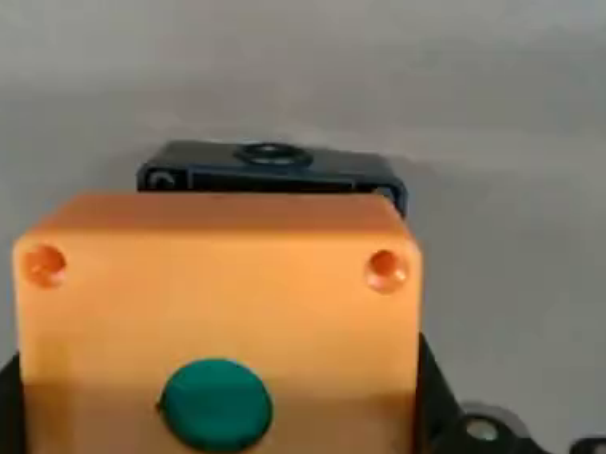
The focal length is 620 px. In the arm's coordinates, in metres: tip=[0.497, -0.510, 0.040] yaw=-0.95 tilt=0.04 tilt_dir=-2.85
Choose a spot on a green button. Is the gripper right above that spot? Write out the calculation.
Green button: pixel (215, 406)
Going straight down, the gripper lands at: (232, 347)
Gap right in the picture ≈ 0.000 m
Gap up in the picture ≈ 0.007 m, ignoring height (the point only appears below the landing spot because of the viewpoint)
Picture right, in the arm's axes = (cos(yaw), sin(yaw)) = (cos(-0.95), sin(-0.95)) = (0.582, -0.813)
Picture up, in the arm's axes = (-sin(yaw), cos(yaw)) = (0.813, 0.582)
Move = gap right × picture right + gap up × picture up = 0.000 × (0.582, -0.813) + 0.007 × (0.813, 0.582) = (0.006, 0.004) m
New position = tip + move = (0.497, -0.510) + (0.006, 0.004) = (0.503, -0.506) m
Length of the move = √(0.006² + 0.004²) = 0.007 m
Lined up (within 0.02 m)? 0.007 < 0.02, so yes
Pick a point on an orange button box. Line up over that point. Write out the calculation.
Orange button box: pixel (215, 352)
Going straight down, the gripper lands at: (232, 347)
Gap right in the picture ≈ 0.001 m
Gap up in the picture ≈ 0.018 m
Picture right, in the arm's axes = (cos(yaw), sin(yaw)) = (cos(-0.95), sin(-0.95)) = (0.582, -0.813)
Picture up, in the arm's axes = (-sin(yaw), cos(yaw)) = (0.813, 0.582)
Move = gap right × picture right + gap up × picture up = 0.001 × (0.582, -0.813) + 0.018 × (0.813, 0.582) = (0.015, 0.010) m
New position = tip + move = (0.497, -0.510) + (0.015, 0.010) = (0.512, -0.500) m
Length of the move = √(0.015² + 0.010²) = 0.018 m
Lined up to begin with (within 0.02 m)? 0.018 < 0.02, so yes
